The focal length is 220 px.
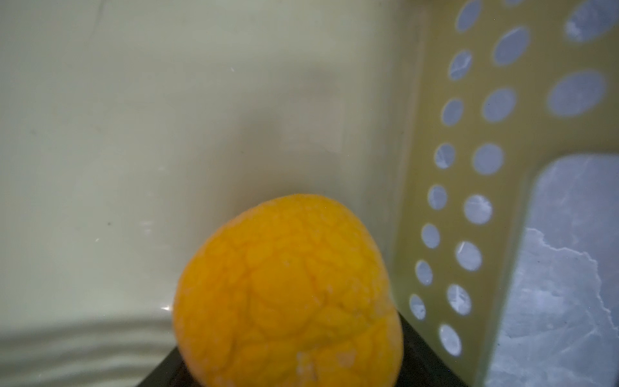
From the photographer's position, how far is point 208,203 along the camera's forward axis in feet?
0.288

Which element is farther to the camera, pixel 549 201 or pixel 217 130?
pixel 549 201

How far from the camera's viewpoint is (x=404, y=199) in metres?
0.101

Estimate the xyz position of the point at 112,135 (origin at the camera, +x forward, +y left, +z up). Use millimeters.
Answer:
(78, 68, 18)

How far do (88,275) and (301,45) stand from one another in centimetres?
11.8

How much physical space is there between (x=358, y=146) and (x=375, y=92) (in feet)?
0.071

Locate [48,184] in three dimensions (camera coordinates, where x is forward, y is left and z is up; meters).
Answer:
(0.077, 0.091, 0.001)

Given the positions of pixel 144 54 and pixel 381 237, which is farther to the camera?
pixel 381 237

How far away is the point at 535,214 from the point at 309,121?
13.9 cm

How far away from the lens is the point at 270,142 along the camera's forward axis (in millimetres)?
87

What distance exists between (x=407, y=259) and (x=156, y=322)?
0.114m

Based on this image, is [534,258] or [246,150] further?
[534,258]

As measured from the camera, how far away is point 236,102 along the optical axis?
0.083 m

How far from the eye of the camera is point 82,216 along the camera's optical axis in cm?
8.1

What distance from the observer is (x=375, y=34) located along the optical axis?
0.086 meters

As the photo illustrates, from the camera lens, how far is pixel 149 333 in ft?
0.309

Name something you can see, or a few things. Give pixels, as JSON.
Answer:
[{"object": "yellow-orange peach", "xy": [284, 292]}]

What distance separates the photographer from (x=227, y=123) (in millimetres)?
83
